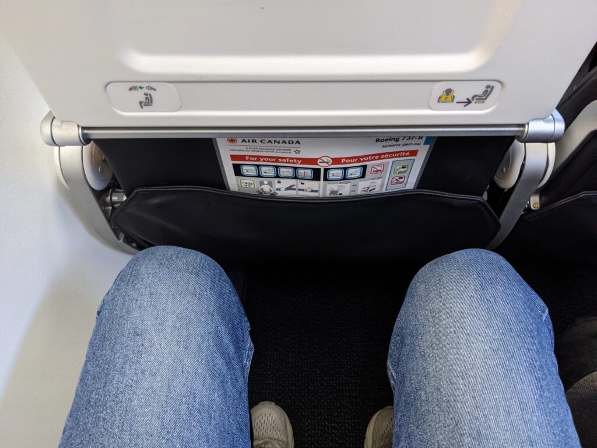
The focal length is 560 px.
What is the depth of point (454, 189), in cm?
56.2
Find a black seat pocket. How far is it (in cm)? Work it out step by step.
Pixel: (308, 225)
Endpoints: (112, 219), (497, 228)
Size in the image = √((497 - 112)² + (228 - 219)²) = 385 px
Actual size ≈ 41.5 cm
Depth = focal length · actual size / size in the image = 560 · 41.5 / 385 = 60.4 cm
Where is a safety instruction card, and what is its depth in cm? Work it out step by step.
Pixel: (322, 165)
Endpoints: (223, 167), (424, 163)
Size in the image = √((424 - 223)² + (167 - 163)²) = 201 px
Actual size ≈ 18.8 cm
Depth = focal length · actual size / size in the image = 560 · 18.8 / 201 = 52.4 cm
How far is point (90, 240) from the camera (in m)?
0.658
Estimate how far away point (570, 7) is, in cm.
38.1
